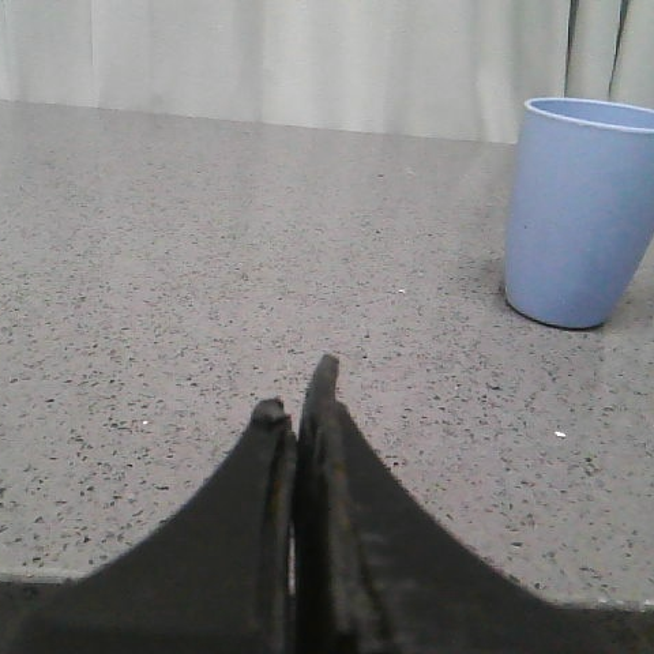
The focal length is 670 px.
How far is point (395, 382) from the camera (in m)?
0.29
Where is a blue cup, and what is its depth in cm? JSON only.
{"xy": [598, 164], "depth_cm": 30.1}
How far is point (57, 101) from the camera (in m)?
0.75
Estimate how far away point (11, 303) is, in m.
0.33
